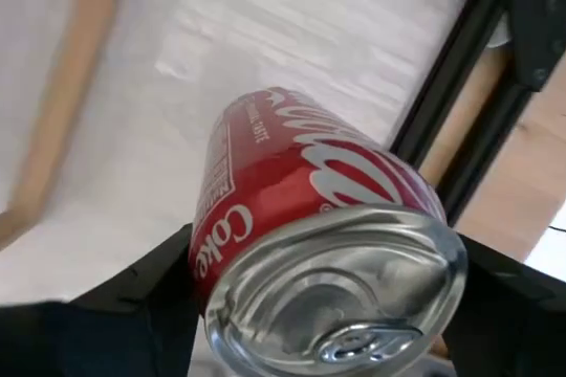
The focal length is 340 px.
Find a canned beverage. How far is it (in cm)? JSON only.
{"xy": [327, 251], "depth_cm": 7.0}
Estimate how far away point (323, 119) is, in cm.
10.5
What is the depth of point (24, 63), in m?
0.229
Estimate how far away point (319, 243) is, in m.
0.069
